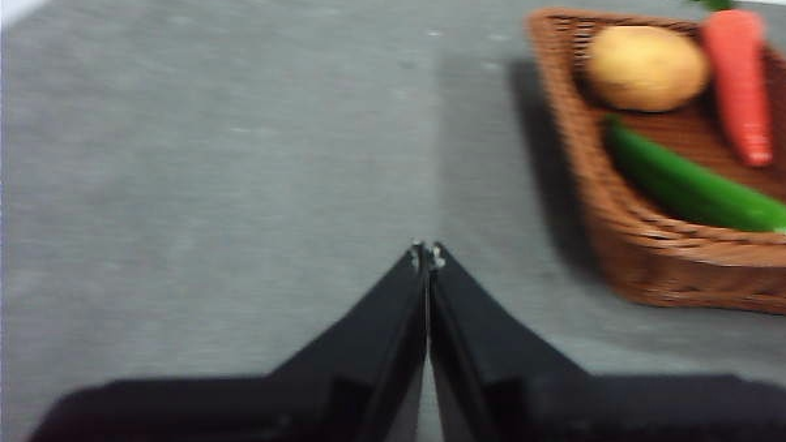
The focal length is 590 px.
**From the gripper's fingertips, which is farther away: the red-orange carrot or the brown wicker basket at pixel (679, 261)? Answer in JSON.**
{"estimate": "red-orange carrot"}

**Of the yellow-brown potato and the dark-green pepper, which is closer to the fingertips on the gripper? Answer in JSON.**
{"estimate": "dark-green pepper"}

